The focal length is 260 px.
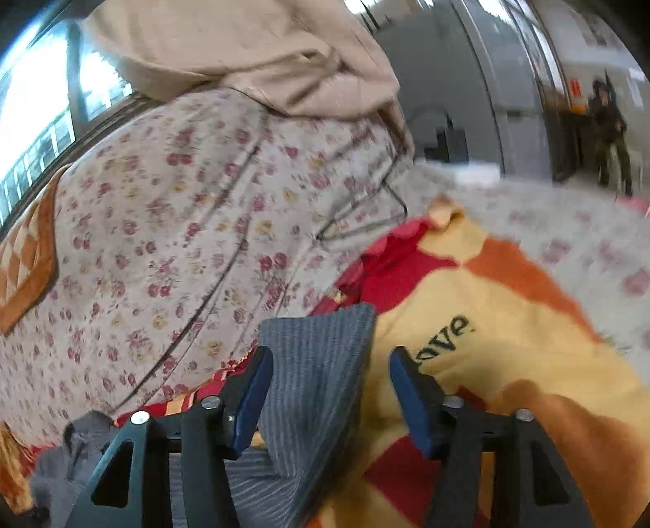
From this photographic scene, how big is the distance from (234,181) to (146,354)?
322mm

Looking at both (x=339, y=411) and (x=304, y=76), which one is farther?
(x=304, y=76)

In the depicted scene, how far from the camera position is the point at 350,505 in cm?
10.2

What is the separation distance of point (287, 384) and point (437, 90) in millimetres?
702

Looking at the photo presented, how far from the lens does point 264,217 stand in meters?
0.386

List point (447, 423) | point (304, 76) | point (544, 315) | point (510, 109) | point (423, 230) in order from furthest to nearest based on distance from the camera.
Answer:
1. point (510, 109)
2. point (304, 76)
3. point (423, 230)
4. point (544, 315)
5. point (447, 423)

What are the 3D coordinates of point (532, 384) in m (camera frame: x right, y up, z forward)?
(0.099, -0.054, 0.081)

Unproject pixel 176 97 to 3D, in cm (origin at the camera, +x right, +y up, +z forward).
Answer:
(-33.8, 39.4, 42.0)

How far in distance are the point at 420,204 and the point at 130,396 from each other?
54.7 cm

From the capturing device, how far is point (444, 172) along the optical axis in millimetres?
370

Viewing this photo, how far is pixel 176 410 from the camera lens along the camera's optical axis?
0.932ft

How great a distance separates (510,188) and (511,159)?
34.7cm

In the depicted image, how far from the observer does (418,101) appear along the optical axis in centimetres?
53.3

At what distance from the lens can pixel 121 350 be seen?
30.7cm

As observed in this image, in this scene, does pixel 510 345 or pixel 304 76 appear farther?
pixel 304 76

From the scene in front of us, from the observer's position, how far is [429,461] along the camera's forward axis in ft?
0.310

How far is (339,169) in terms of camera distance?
438 millimetres
